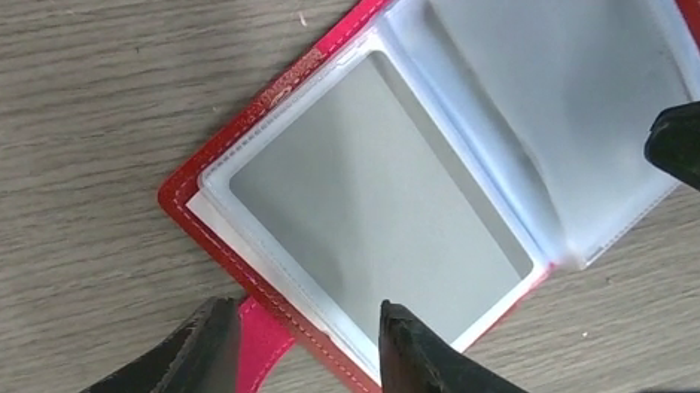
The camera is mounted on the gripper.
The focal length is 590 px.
the grey credit card at pixel 371,207 how wide
[centimetres] Roughly is fine. Number only.
Answer: 5
How far is the grey credit card at pixel 371,207 from where the picture was taken (centimetres)? Roughly is fine. Number only.
Answer: 17
Quick question, how long is the grey credit card at pixel 371,207 (centimetres)? Roughly is fine. Number only.
Answer: 8
